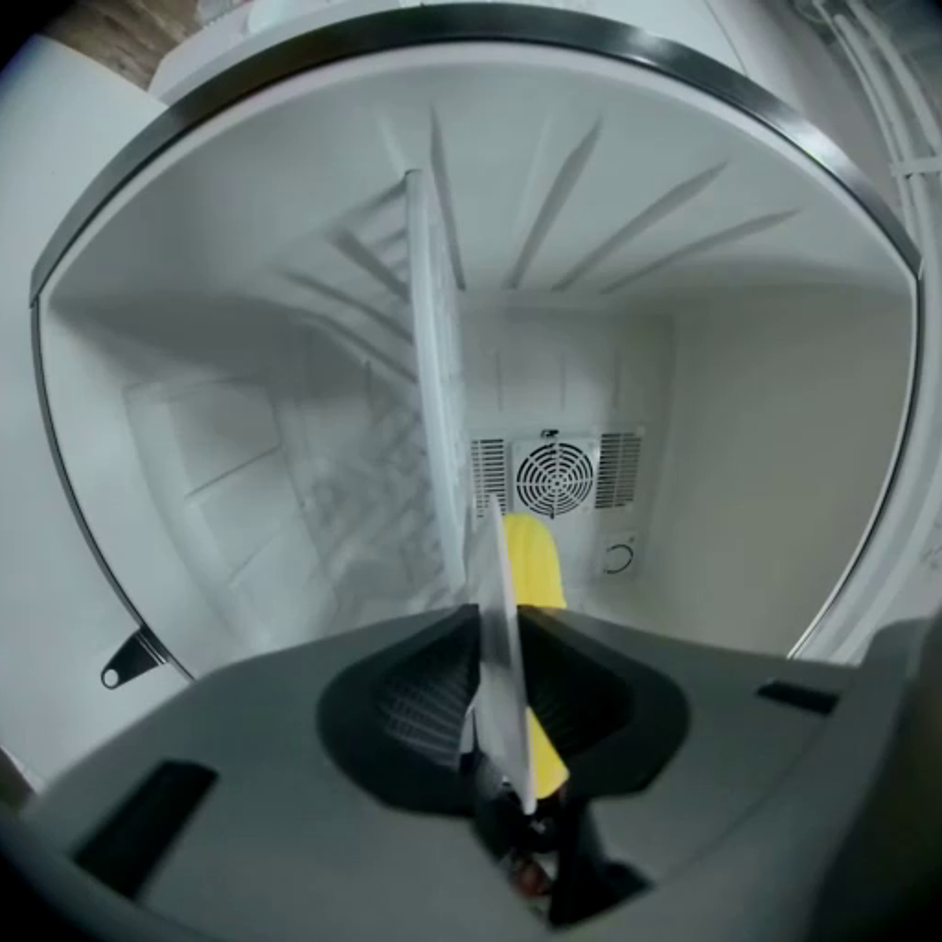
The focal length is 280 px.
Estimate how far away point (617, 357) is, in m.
0.246
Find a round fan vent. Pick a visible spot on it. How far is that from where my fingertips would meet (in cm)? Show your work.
Where the fingertips would meet: at (527, 600), depth ≈ 11.0 cm
Round fan vent: at (554, 479), depth ≈ 27.7 cm
Ahead = object depth - fingertip depth = 27.7 - 11.0 = 16.7 cm
Right of the fingertips ≈ 3.9 cm
Down from the fingertips ≈ -4.7 cm
Total distance = √(ahead² + right² + down²) = √(16.7² + 3.9² + (-4.7)²) = 17.8 cm
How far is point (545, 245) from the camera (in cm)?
11.7
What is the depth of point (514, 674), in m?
0.092
